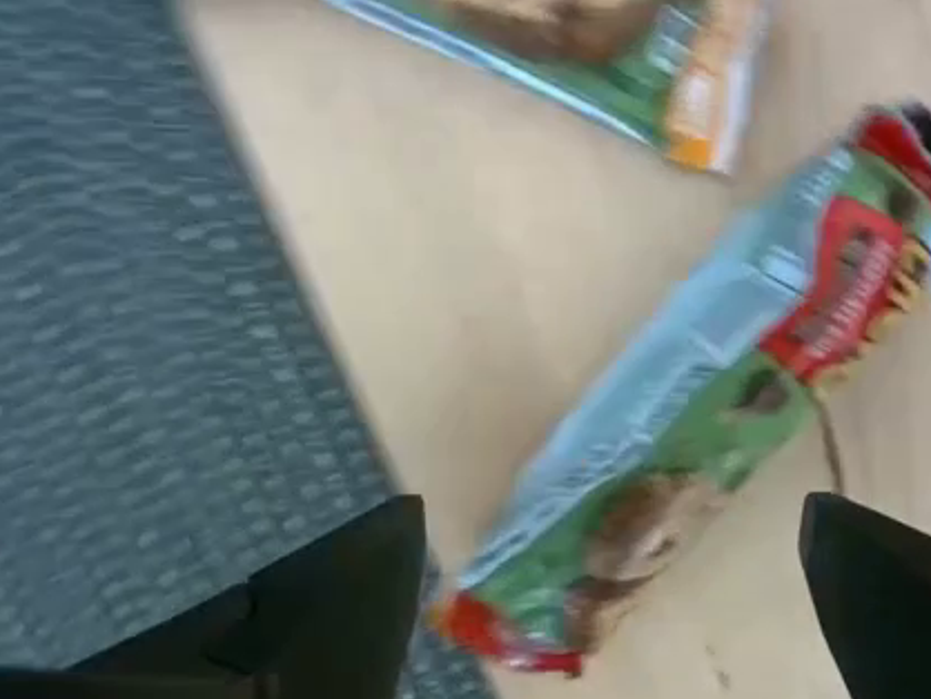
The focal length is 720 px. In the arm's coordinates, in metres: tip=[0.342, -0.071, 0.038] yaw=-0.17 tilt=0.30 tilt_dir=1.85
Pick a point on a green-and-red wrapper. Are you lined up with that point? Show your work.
Green-and-red wrapper: pixel (707, 430)
Where the gripper would land: (624, 495)
Offset right in the image ≈ 0.015 m
Offset up in the image ≈ 0.013 m
Image right, in the arm's axes = (cos(yaw), sin(yaw)) = (cos(-0.17), sin(-0.17)) = (0.986, -0.169)
Image up, in the arm's axes = (-sin(yaw), cos(yaw)) = (0.169, 0.986)
Move = offset right × image right + offset up × image up = 0.015 × (0.986, -0.169) + 0.013 × (0.169, 0.986) = (0.017, 0.010) m
Target = tip + move = (0.342, -0.071) + (0.017, 0.010) = (0.359, -0.061) m
Length of the move = √(0.017² + 0.010²) = 0.01972 m
Lined up (within 0.02 m)? 0.01972 < 0.02, so yes
